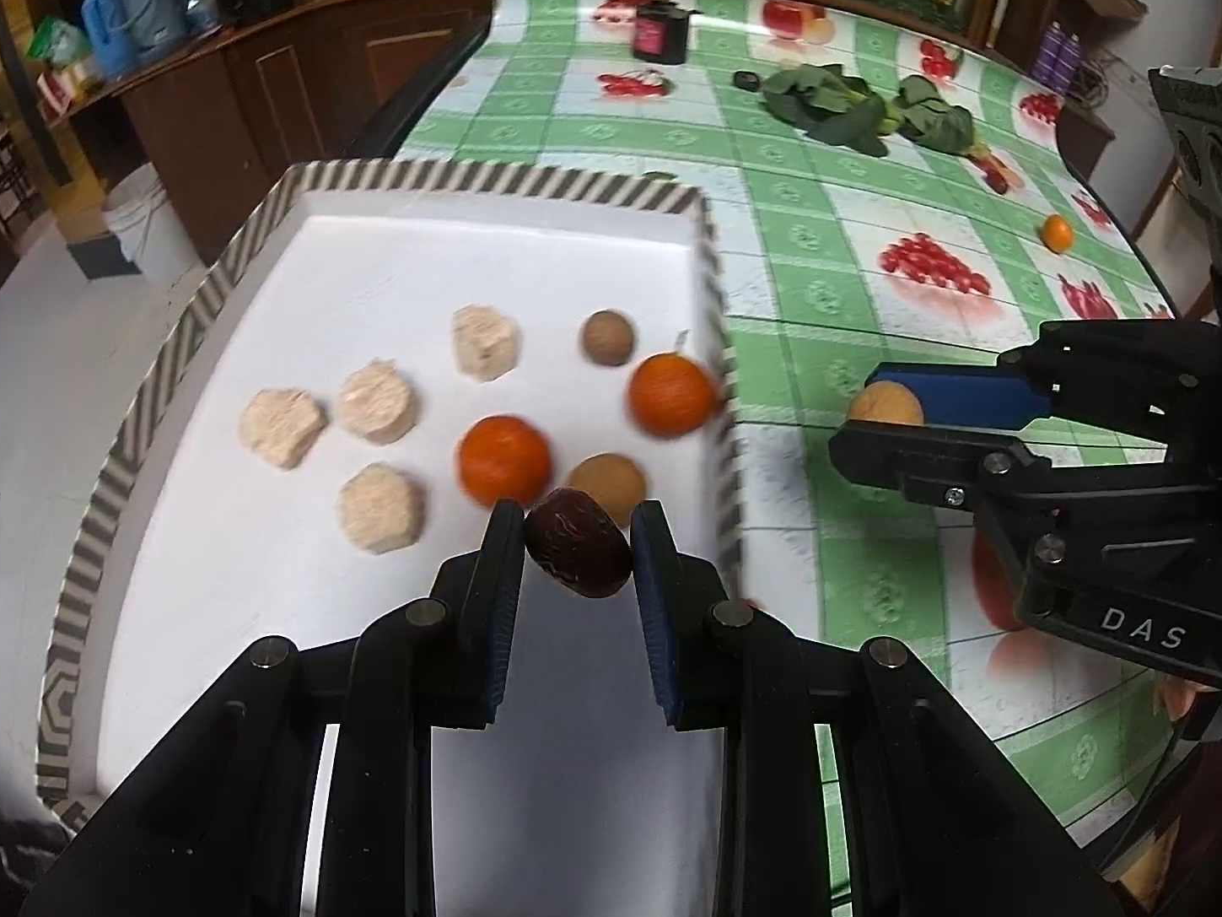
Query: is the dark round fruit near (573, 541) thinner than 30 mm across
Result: Yes
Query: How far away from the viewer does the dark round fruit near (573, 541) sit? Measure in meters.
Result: Somewhere near 0.113 m.
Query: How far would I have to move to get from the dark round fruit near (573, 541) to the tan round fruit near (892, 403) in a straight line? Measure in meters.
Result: Best guess: 0.093 m.
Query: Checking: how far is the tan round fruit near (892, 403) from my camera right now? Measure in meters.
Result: Roughly 0.124 m from the viewpoint.
